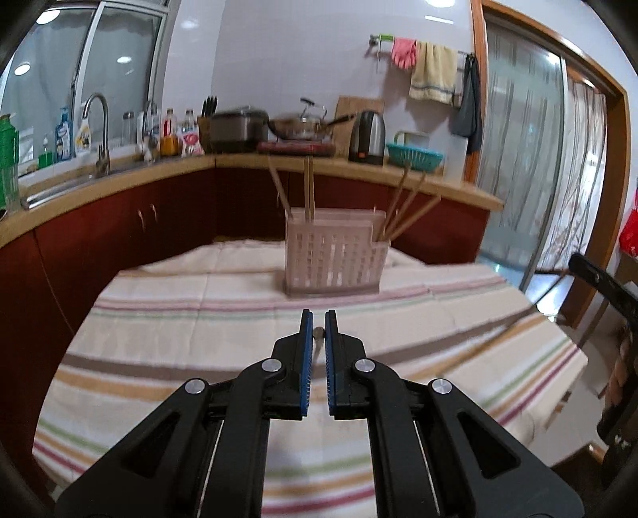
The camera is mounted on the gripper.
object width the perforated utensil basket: 7 inches
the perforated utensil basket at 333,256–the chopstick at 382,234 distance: 4 inches
